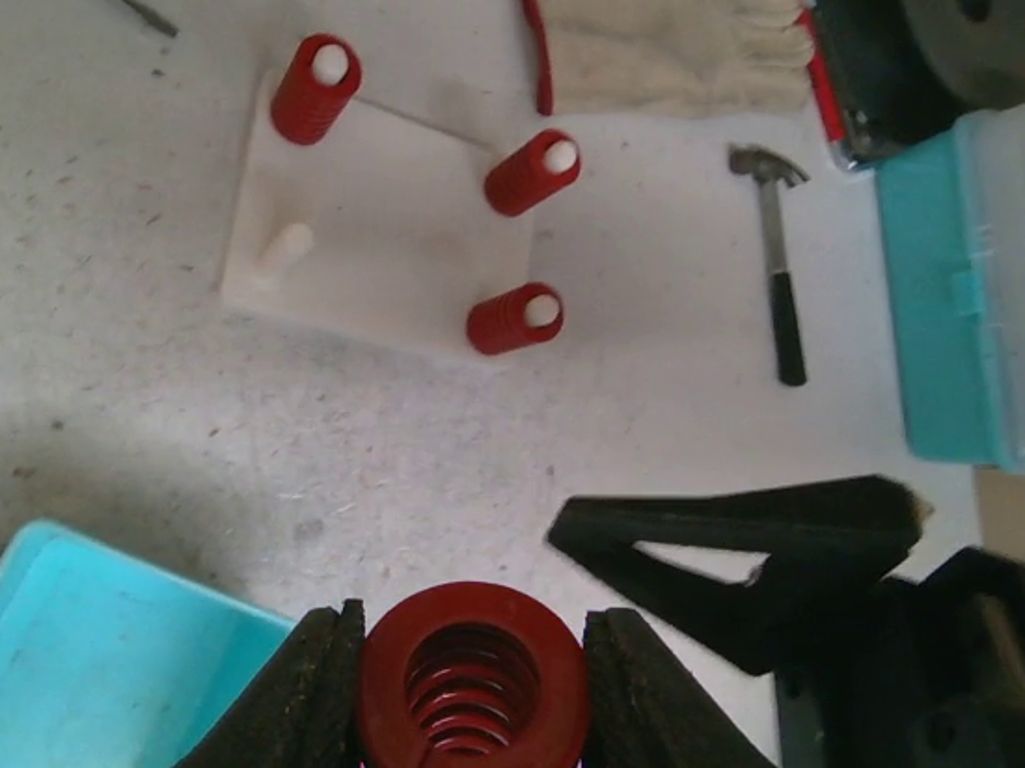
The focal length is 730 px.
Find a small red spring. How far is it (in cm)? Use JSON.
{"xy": [474, 683], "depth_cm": 10.5}
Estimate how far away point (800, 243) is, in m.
0.542
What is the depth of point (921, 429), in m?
0.564
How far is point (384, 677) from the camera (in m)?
0.089
